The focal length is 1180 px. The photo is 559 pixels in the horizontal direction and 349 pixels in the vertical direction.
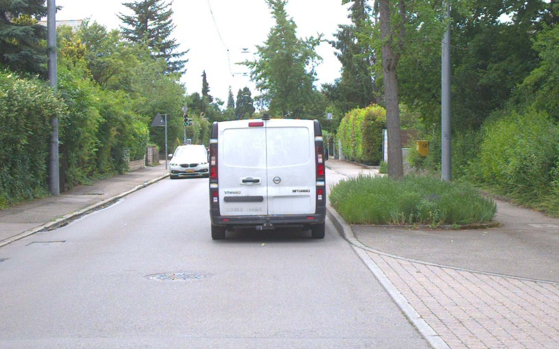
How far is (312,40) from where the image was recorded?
77533 millimetres

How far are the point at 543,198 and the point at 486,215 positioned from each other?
6.39 meters

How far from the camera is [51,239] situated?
20.4 m

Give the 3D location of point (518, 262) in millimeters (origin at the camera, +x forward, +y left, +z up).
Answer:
(15795, -3182, -1164)

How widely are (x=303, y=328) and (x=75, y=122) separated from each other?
1105 inches

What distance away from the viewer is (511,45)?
3763 centimetres

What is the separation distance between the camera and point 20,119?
2878 centimetres

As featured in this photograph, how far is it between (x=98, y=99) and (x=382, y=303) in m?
28.4

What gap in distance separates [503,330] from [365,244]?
7695 mm

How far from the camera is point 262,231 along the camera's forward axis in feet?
58.7

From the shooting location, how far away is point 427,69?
41.1 m

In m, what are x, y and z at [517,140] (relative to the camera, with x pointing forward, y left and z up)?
(29.00, -5.81, 0.83)

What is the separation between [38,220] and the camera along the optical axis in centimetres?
2490

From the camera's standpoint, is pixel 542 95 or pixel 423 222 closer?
pixel 423 222

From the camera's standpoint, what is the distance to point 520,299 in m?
12.6

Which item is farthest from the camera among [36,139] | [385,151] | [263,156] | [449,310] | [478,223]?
[385,151]

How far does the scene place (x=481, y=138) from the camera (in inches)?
1444

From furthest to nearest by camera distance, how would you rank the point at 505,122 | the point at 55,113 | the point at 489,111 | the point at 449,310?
the point at 489,111
the point at 505,122
the point at 55,113
the point at 449,310

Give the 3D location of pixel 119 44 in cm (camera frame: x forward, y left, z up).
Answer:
(7322, 992, 799)

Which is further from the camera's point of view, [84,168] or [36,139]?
[84,168]

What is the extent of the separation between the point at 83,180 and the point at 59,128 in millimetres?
5863

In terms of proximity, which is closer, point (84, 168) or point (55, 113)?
point (55, 113)

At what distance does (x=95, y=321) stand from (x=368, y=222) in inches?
386
